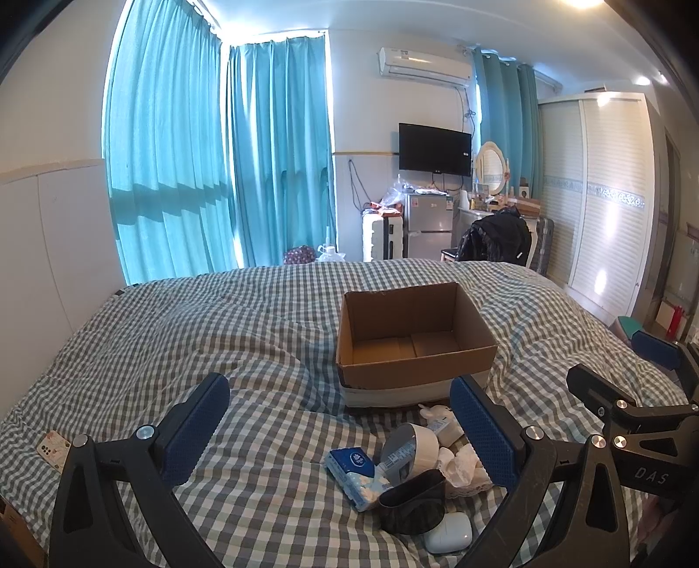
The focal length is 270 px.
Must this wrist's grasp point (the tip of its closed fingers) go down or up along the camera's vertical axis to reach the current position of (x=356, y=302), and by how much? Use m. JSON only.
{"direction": "up", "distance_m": 0.031}

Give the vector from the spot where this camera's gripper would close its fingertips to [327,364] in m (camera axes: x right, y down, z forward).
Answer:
(-0.021, 0.082, 0.344)

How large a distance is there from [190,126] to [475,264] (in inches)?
66.87

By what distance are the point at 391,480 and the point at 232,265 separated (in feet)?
7.417

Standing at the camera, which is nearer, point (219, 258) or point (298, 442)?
point (298, 442)

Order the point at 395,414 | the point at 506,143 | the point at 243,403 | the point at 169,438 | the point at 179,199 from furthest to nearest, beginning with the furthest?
the point at 506,143 → the point at 179,199 → the point at 395,414 → the point at 243,403 → the point at 169,438

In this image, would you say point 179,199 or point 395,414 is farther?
point 179,199

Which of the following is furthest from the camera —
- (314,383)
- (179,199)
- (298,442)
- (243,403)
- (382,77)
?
(382,77)

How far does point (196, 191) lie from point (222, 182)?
62.7 cm

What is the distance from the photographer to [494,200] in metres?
2.044

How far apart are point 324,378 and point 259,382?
0.409 ft

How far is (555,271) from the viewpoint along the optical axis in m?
2.139

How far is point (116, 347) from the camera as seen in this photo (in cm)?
48.4

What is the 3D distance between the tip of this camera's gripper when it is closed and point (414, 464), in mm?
181

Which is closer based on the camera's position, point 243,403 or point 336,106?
point 243,403

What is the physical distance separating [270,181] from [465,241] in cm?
173.1

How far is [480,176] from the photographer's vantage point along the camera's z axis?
2109 mm

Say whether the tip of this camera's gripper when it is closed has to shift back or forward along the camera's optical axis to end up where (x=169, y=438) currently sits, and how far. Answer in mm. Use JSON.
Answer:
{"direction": "back", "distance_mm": 70}

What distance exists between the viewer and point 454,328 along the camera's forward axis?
0.490 meters

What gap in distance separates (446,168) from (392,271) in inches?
76.37

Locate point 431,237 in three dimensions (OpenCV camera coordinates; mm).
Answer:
(754, -503, 2056)

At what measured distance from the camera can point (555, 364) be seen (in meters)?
0.316

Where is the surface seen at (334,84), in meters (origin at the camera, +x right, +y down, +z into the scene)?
(-0.040, -1.885, 1.795)

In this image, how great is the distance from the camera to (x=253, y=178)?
7.060ft

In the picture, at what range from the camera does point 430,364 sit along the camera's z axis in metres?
0.319

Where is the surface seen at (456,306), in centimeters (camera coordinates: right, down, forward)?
(22.3, 1.3, 47.8)

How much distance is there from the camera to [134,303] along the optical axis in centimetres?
65.9
